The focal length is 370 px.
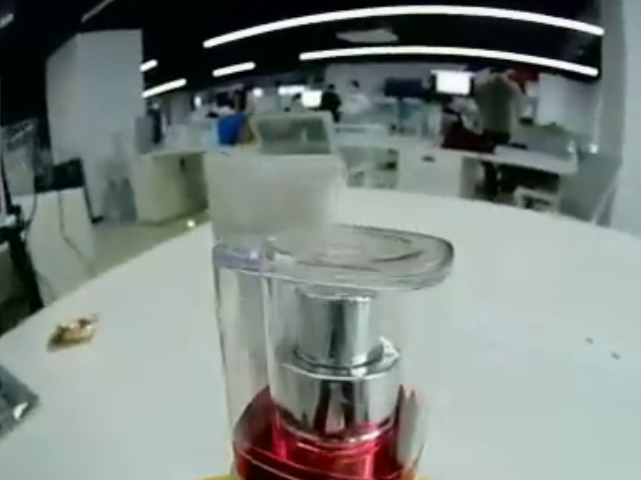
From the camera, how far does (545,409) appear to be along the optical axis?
0.23m

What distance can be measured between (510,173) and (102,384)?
2652 mm

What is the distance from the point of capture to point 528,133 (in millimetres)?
3162

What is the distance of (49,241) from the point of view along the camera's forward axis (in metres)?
1.62

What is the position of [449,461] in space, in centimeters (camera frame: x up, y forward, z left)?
(-14.1, 19.8, -8.5)

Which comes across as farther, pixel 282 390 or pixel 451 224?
pixel 451 224

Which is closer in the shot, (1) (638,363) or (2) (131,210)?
(1) (638,363)

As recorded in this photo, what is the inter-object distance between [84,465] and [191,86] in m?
5.28

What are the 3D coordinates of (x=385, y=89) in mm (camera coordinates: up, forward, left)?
(2022, 4581, -823)

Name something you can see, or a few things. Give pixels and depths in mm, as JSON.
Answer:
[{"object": "white table", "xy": [585, 398], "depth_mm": 231}, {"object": "pump bottle", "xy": [334, 398], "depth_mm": 65}]

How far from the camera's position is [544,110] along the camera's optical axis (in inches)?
157.51

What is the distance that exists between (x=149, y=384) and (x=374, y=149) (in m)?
2.10

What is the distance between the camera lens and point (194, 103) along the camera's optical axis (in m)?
4.71

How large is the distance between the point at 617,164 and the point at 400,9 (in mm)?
3674

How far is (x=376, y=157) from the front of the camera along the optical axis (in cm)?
220.7

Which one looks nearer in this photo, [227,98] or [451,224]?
[451,224]

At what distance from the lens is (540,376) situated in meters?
0.27

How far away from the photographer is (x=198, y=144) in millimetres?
3044
